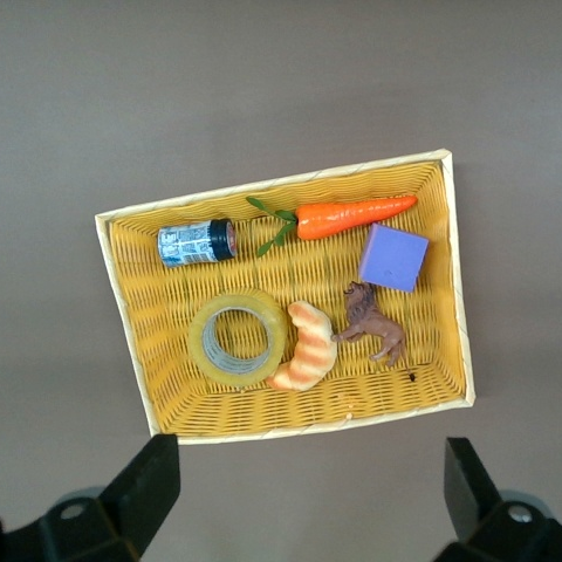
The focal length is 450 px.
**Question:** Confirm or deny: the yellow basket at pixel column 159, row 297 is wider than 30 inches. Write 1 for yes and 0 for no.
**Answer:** 0

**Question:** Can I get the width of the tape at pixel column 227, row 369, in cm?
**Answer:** 11.7 centimetres

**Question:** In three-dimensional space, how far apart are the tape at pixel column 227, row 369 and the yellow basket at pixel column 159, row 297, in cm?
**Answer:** 12.5 centimetres

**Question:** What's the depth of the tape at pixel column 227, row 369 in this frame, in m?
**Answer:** 0.536 metres

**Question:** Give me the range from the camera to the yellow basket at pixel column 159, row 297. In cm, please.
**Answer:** 55.9 centimetres

